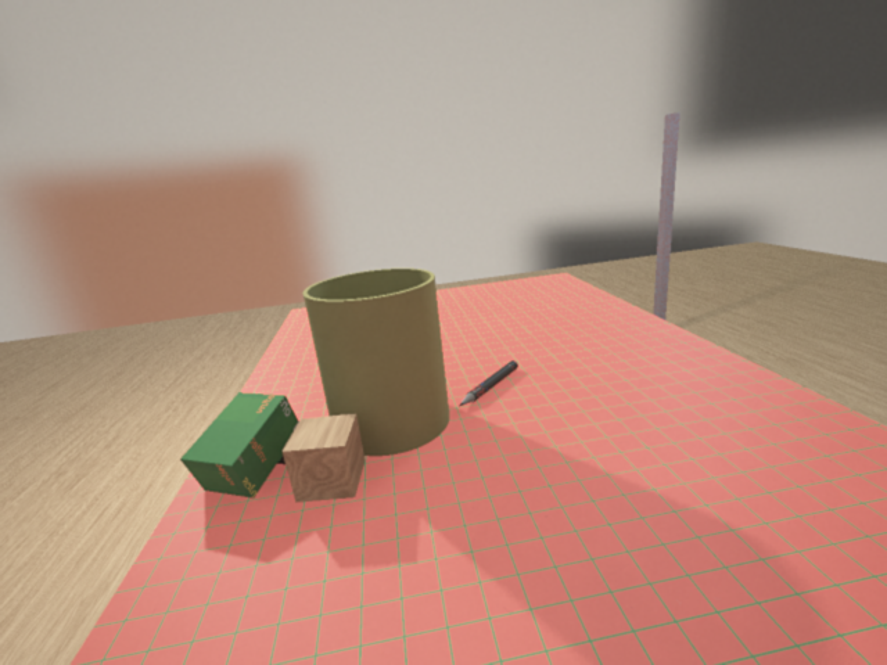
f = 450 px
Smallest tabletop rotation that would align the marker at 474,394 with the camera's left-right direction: 52°
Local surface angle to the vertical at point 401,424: 0°
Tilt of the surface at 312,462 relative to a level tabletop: 90°
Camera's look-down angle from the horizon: 19°
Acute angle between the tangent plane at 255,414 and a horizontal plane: 16°
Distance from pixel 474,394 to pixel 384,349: 13.9 centimetres
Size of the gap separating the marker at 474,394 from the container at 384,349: 1.0 centimetres
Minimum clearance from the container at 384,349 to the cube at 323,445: 0.7 centimetres
